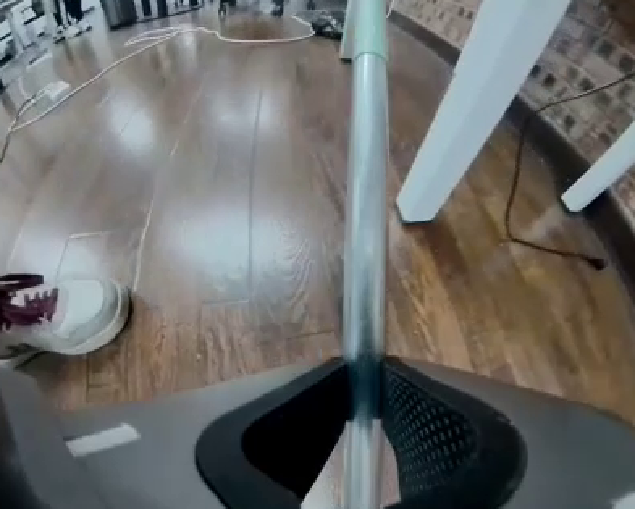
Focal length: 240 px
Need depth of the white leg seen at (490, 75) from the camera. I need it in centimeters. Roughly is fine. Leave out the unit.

16

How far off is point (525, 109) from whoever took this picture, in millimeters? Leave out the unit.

540

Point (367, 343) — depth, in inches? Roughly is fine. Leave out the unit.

4

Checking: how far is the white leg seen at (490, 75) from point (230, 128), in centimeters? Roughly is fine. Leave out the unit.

48

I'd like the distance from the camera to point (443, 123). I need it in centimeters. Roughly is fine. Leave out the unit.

24

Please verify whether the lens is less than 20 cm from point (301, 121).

No

